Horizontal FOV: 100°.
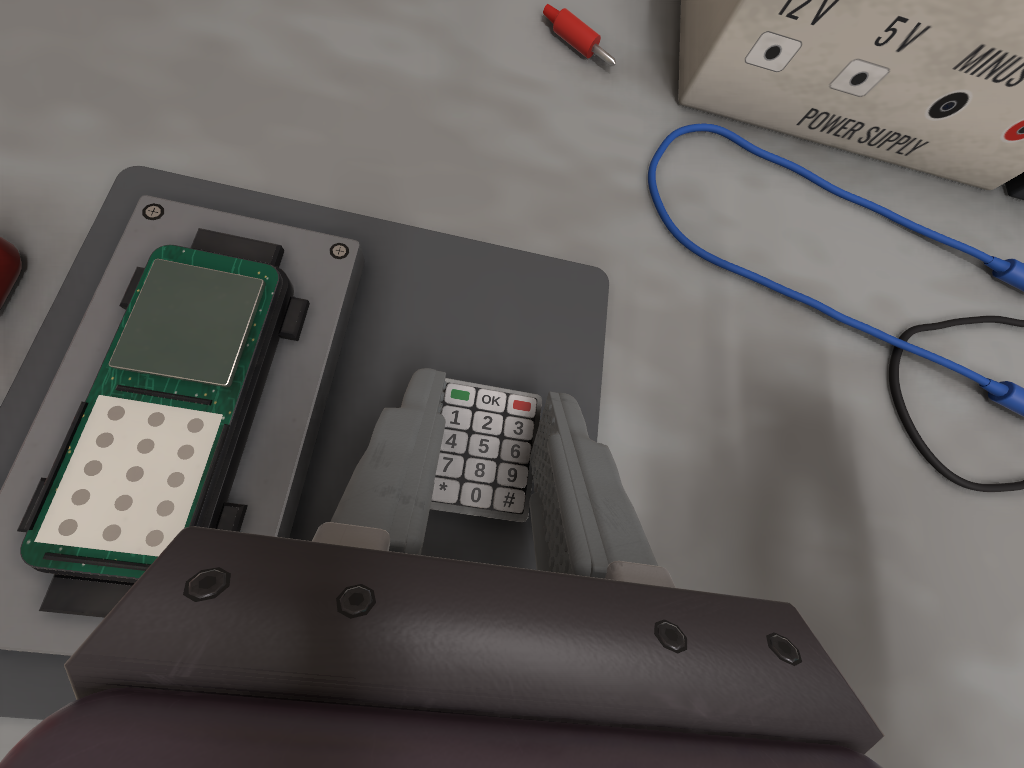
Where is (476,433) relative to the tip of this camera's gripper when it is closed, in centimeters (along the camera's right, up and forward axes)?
(-0.5, -0.7, 0.4)

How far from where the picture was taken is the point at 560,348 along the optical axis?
0.196m

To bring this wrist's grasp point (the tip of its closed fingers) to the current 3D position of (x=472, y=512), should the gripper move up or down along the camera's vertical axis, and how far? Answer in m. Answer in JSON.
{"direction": "down", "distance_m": 0.034}

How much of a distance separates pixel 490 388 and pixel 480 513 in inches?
1.82

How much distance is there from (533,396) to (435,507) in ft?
0.179

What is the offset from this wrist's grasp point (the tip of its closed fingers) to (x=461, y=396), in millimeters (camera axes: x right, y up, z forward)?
(-11, 7, 6)

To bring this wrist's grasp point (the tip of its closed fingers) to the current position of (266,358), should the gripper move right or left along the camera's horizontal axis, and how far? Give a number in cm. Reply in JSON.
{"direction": "left", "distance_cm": 8.0}

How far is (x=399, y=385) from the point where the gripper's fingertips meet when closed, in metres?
0.048

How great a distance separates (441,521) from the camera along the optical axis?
0.548 ft

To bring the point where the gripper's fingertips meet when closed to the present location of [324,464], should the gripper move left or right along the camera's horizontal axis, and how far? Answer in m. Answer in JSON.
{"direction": "left", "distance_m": 0.064}

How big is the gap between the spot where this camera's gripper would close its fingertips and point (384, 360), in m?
0.057

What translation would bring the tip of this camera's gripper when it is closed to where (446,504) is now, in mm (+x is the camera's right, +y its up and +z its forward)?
(-15, -31, -1)

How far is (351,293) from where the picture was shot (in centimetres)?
17.9

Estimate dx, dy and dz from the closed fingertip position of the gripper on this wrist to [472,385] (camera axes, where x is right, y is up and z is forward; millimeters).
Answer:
(-8, 11, 12)

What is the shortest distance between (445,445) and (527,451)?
0.030 m

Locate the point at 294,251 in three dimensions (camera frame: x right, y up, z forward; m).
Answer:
(-0.087, 0.053, 0.172)

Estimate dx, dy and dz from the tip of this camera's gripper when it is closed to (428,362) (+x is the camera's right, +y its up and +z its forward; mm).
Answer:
(-28, 20, 31)

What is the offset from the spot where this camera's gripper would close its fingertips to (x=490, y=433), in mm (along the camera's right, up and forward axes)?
(0, -7, 4)

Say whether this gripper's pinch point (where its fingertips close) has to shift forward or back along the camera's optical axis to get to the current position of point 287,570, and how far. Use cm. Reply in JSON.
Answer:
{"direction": "back", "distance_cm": 9.6}

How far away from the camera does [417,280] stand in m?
0.193
